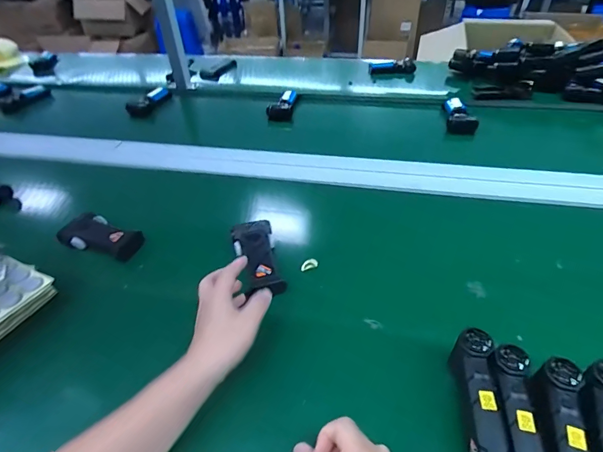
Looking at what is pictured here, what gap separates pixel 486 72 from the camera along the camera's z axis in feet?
3.66

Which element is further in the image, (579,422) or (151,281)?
(151,281)

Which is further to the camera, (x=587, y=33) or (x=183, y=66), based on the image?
(x=587, y=33)

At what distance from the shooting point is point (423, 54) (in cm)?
152.1

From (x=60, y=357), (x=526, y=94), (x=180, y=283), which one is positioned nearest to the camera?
(x=60, y=357)

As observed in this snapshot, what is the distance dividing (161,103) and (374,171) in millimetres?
698

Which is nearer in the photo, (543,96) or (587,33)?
(543,96)

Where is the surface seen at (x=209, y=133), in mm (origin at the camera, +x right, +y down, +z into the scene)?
(-383, -383, 1518)

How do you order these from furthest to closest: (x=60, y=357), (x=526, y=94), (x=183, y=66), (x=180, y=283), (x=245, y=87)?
(x=245, y=87) → (x=183, y=66) → (x=526, y=94) → (x=180, y=283) → (x=60, y=357)

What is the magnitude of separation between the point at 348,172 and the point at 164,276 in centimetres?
58.2

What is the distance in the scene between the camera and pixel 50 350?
583mm

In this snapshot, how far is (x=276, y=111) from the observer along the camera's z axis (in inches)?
40.17

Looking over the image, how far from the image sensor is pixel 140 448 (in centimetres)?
36.7

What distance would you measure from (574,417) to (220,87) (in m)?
1.29

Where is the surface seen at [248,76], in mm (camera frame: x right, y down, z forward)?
(-283, -788, 1936)

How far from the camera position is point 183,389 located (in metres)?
0.39

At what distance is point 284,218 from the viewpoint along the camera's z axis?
115.4 cm

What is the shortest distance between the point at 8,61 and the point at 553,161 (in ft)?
6.75

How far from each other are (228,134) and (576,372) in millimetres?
1464

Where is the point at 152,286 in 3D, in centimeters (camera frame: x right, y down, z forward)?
(-27.2, 11.0, 66.8)

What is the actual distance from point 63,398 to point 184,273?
268 millimetres

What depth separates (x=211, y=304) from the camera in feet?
1.45

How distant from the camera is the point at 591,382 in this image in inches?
15.25
